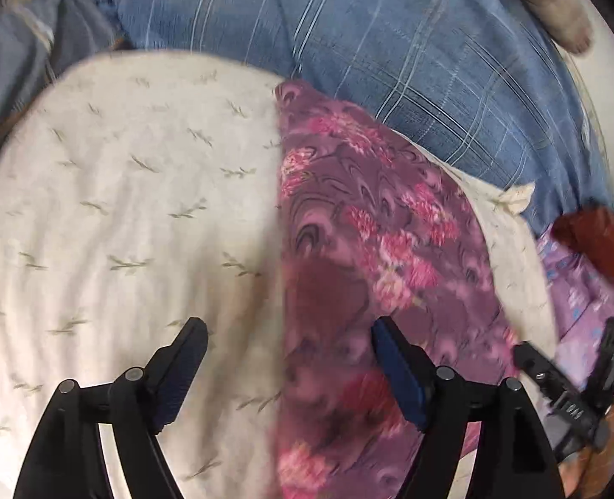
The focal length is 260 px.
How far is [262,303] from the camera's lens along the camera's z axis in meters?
0.14

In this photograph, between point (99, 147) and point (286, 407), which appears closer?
point (286, 407)

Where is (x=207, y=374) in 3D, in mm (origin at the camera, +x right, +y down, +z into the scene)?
(-48, 61, 112)

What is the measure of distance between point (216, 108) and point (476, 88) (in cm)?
41.9

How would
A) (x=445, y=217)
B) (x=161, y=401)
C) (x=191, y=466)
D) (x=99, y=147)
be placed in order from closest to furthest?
(x=161, y=401)
(x=191, y=466)
(x=99, y=147)
(x=445, y=217)

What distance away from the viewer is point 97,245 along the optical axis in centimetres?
11.2

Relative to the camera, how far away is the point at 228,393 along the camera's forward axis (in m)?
0.11

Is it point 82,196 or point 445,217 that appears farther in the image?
point 445,217

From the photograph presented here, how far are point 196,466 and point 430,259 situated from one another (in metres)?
0.18

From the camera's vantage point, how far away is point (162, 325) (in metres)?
0.11

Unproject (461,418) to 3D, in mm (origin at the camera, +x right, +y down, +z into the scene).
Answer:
(44, 47, 53)

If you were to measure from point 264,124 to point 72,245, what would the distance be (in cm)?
16.9

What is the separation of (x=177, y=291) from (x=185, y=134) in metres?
0.12

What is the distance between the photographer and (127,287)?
0.11 m

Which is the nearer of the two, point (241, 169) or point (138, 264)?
point (138, 264)

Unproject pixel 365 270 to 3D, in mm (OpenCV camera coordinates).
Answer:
(28, 10, 125)

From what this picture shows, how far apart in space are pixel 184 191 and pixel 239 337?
0.09m

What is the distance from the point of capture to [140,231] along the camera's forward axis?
12.6 centimetres

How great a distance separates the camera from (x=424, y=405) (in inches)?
2.57

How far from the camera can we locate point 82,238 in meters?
0.11

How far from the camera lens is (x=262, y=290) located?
0.460ft

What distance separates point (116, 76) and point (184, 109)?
0.10m

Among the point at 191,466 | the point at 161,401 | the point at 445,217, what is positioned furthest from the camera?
the point at 445,217
